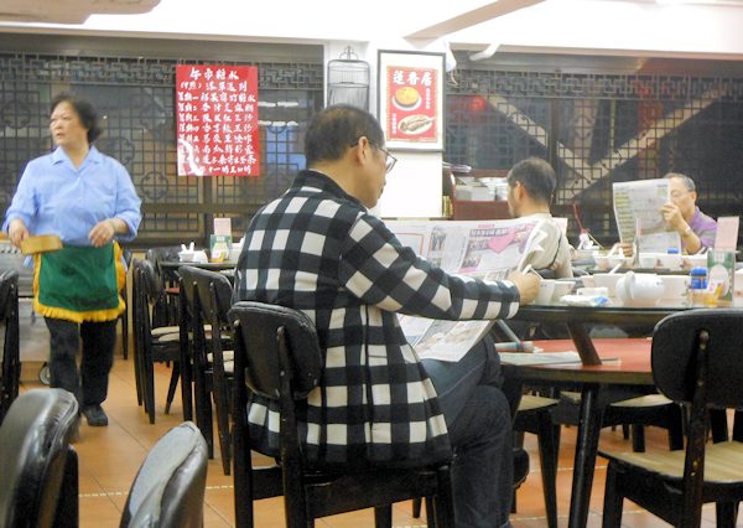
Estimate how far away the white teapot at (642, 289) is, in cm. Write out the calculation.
Edge pixels: (614, 289), (664, 289)
Physical size ≈ 12.0 cm
Size in pixels = 664 - 614 = 50 px
Focal length ≈ 1170 px
Distance from the camera = focal length · physical size / size in pixels = 1170 · 12.0 / 50 = 280.8 cm
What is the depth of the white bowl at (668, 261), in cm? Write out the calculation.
Edge pixels: (659, 262), (682, 262)
Physical size ≈ 9.6 cm
Size in pixels = 682 - 659 = 23 px
Distance from the camera = focal length · physical size / size in pixels = 1170 · 9.6 / 23 = 488.3 cm
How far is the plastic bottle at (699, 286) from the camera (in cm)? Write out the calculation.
Edge pixels: (699, 266), (696, 305)
Physical size ≈ 10.6 cm
Size in pixels = √((699 - 696)² + (305 - 266)²) = 39 px
Distance from the camera = focal length · physical size / size in pixels = 1170 · 10.6 / 39 = 318.0 cm
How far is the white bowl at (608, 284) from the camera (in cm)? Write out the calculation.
Edge pixels: (592, 275), (623, 275)
Physical size ≈ 7.9 cm
Size in pixels = 623 - 592 = 31 px
Distance from the camera = focal length · physical size / size in pixels = 1170 · 7.9 / 31 = 298.2 cm
